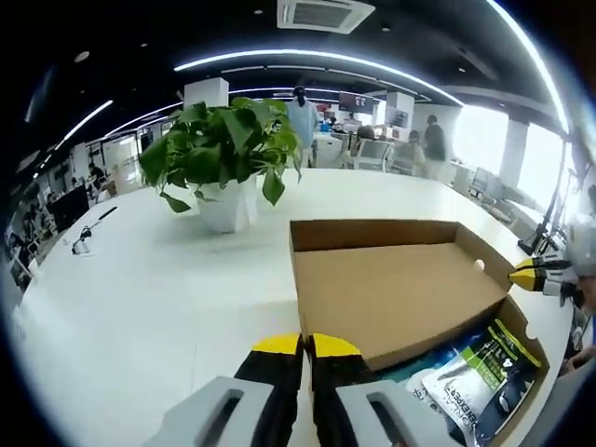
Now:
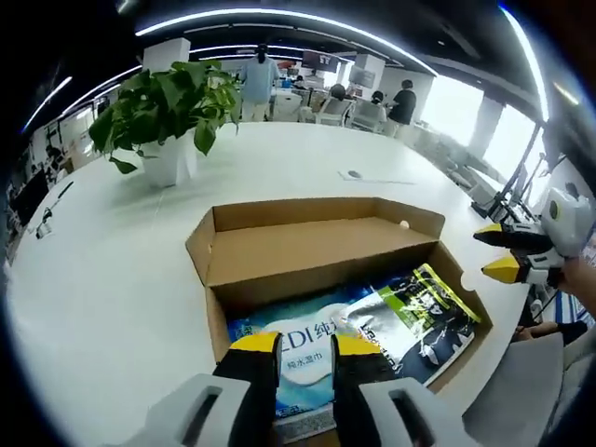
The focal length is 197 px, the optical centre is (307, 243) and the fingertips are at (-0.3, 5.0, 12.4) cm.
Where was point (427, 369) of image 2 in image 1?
[501, 417]
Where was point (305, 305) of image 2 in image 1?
[398, 374]
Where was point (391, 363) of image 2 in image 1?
[473, 417]
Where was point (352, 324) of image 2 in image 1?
[440, 386]
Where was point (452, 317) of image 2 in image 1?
[519, 367]
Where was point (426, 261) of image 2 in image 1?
[497, 315]
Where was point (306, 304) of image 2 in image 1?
[398, 372]
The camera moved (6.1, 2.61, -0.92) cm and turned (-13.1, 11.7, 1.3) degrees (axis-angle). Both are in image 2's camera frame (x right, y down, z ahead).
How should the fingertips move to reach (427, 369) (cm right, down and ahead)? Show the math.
Same point in image 1: (501, 417)
Lens distortion: too large to triangulate
Estimated depth ≈ 13.4 cm
Right of the camera ≈ 11.7 cm
Down from the camera ≈ 12.2 cm
Offset = (right, down, depth) - fingertips = (11.7, 12.2, 13.4) - (-0.3, 5.0, 12.4) = (12.0, 7.2, 1.0) cm
Would the fingertips close on that exact spot? no
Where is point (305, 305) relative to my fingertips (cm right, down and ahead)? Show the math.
Same point in image 1: (398, 374)
Lens distortion: too large to triangulate
Estimated depth ≈ 20.1 cm
Right of the camera ≈ -0.1 cm
Down from the camera ≈ 6.6 cm
Offset = (right, down, depth) - fingertips = (-0.1, 6.6, 20.1) - (-0.3, 5.0, 12.4) = (0.2, 1.6, 7.7) cm
Would the fingertips close on that exact spot? no
